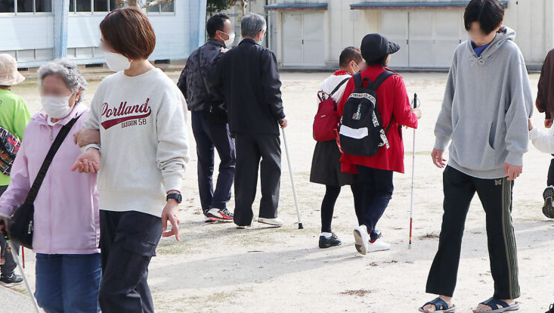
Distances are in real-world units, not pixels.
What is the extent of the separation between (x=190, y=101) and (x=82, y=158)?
4.71 m

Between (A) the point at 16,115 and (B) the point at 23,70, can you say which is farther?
(B) the point at 23,70

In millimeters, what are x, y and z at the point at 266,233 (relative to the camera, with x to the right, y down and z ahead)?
(-95, 694, 7851)

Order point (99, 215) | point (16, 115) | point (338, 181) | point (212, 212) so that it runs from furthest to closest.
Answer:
point (212, 212) → point (338, 181) → point (16, 115) → point (99, 215)

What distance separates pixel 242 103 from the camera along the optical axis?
25.5 ft

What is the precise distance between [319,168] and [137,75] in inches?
140

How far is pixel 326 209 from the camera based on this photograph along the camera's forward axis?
284 inches

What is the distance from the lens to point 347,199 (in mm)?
9360

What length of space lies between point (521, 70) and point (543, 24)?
30364 millimetres

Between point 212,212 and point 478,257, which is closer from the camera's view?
point 478,257

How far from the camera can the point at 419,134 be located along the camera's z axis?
15.4 meters

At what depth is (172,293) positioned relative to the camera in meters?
5.90

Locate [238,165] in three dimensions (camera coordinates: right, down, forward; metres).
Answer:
(-0.35, 0.09, 7.99)

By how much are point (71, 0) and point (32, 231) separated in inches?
1361

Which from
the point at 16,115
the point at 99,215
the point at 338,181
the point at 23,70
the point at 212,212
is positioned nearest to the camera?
the point at 99,215

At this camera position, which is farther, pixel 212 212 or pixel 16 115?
pixel 212 212

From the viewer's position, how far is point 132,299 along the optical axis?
372 cm

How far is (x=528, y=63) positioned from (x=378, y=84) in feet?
93.7

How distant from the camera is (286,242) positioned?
7.43 metres

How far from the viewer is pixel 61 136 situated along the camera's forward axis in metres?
4.07

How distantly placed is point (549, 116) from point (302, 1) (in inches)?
1218

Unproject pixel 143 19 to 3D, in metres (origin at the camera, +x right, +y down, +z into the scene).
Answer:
(-0.57, -0.59, 3.80)

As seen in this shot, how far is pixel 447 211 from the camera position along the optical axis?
5.08m
